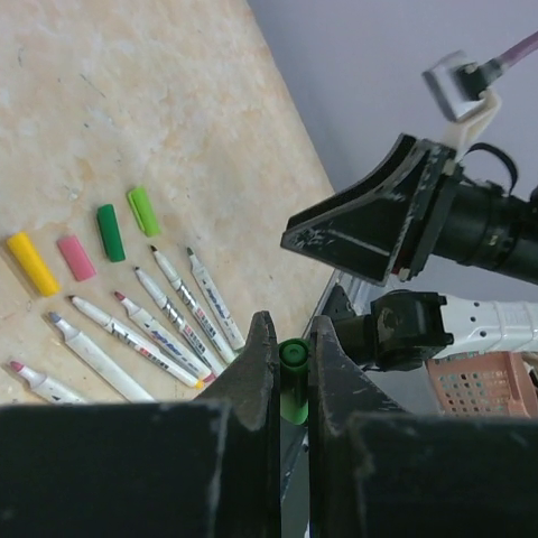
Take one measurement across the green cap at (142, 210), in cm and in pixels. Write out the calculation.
Physical size ≈ 4.0 cm
Edges: (134, 188), (152, 235)
Size in pixels = √((152 - 134)² + (235 - 188)²) = 50 px
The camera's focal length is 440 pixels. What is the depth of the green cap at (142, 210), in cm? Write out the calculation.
Distance = focal length × physical size / size in pixels = 440 × 4.0 / 50 = 35.2 cm
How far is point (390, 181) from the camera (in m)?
0.282
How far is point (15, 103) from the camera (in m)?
0.288
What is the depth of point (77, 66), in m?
0.339
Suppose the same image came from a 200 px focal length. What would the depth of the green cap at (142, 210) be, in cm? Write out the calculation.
Distance = focal length × physical size / size in pixels = 200 × 4.0 / 50 = 16.0 cm
